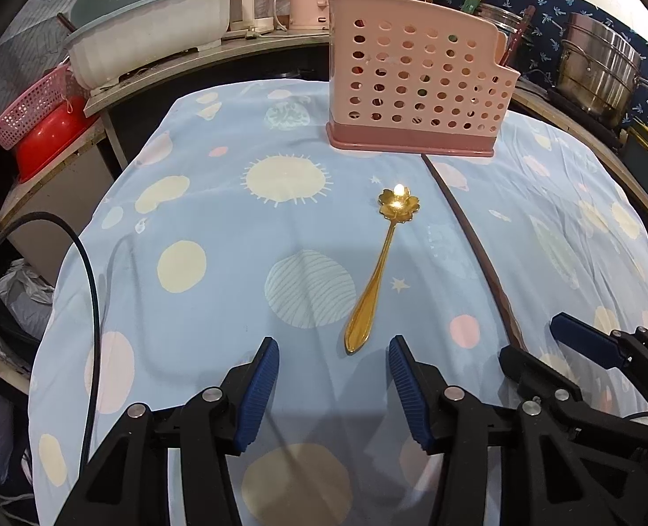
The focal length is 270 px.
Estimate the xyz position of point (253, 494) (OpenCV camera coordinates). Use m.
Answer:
(-0.031, 0.096, 0.080)

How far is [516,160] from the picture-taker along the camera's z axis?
0.24 m

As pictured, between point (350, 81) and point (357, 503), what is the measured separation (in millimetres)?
270

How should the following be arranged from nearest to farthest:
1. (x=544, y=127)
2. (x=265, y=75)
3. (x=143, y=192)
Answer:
(x=143, y=192), (x=544, y=127), (x=265, y=75)

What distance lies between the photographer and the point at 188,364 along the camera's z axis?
11.5cm

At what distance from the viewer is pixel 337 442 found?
9.7 centimetres

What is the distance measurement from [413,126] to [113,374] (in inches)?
11.35

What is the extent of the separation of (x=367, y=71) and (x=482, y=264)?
0.558ft

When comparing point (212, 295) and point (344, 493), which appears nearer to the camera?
point (344, 493)

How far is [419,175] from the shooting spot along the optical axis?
0.684ft

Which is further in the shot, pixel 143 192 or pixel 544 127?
pixel 544 127

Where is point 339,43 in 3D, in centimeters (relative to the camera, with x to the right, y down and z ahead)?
(1.0, -17.1, 16.1)

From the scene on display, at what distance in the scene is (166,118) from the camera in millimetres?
302

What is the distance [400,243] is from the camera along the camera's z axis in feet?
0.54

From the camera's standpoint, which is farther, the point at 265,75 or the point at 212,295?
the point at 265,75

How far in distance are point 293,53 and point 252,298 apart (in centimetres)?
75.5

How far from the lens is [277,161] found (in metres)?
0.21

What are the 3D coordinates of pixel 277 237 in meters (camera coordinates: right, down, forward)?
(-0.028, -0.016, 0.165)

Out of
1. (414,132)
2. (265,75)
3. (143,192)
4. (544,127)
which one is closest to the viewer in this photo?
(143,192)

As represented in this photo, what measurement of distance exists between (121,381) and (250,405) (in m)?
0.09

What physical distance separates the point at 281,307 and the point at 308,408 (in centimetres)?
5.3

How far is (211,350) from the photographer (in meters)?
0.12

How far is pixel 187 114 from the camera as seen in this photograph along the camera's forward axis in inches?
10.87
